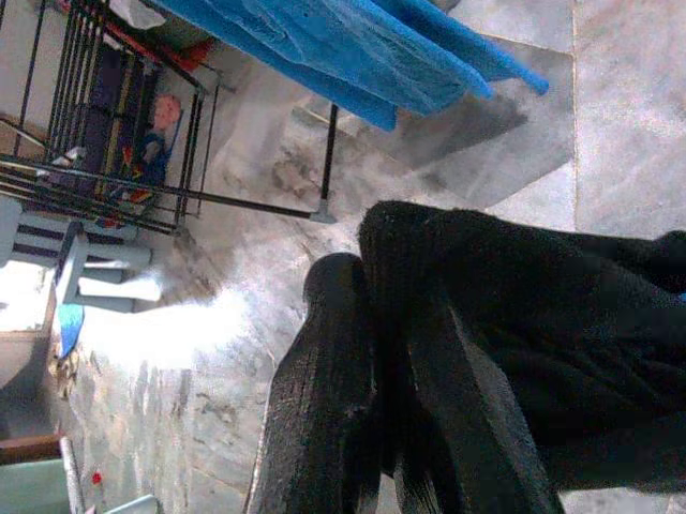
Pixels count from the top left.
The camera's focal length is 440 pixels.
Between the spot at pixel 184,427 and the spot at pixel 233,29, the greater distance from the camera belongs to the spot at pixel 184,427.
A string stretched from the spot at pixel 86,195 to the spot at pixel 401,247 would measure 48.8 inches.
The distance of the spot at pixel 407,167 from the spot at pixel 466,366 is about 33.8 inches.
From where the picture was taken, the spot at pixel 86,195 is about 43.2 inches away.
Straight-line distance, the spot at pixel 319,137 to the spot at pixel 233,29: 21.6 inches.
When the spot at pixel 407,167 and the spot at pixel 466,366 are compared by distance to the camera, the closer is the spot at pixel 466,366.
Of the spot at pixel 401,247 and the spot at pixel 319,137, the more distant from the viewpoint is the spot at pixel 319,137.
